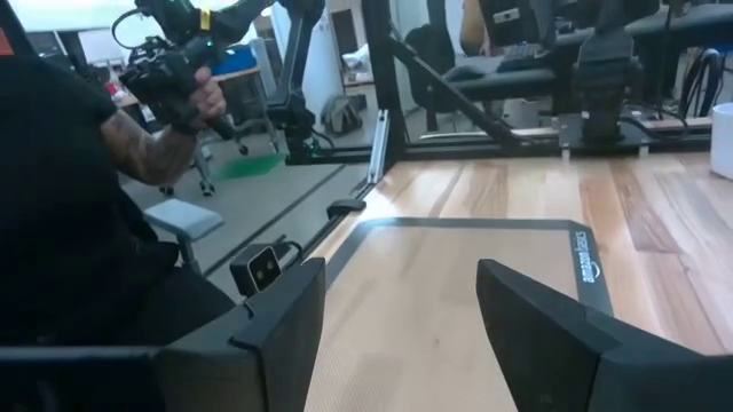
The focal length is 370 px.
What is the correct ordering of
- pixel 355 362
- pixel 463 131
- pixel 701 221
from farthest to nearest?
pixel 463 131
pixel 701 221
pixel 355 362

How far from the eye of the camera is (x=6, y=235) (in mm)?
533

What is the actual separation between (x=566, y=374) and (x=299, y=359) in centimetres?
5.2

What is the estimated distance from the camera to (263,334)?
62mm

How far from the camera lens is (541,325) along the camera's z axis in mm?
75

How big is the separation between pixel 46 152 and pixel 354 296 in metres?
0.552

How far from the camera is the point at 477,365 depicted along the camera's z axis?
28.8cm

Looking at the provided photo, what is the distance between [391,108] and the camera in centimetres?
71.6

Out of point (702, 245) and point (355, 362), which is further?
point (702, 245)

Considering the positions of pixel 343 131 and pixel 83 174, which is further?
pixel 343 131

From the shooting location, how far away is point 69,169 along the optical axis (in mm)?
602

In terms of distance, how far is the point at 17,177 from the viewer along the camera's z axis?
54.1 cm

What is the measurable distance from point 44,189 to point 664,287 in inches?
31.73

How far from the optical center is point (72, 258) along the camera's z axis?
0.625m

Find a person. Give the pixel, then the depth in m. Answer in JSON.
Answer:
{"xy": [69, 196], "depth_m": 0.601}

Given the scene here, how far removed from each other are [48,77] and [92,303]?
393 mm

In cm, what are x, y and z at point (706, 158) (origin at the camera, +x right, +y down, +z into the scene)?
(48.7, -7.2, 53.1)

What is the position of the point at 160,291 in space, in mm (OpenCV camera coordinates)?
(-441, 176, 786)
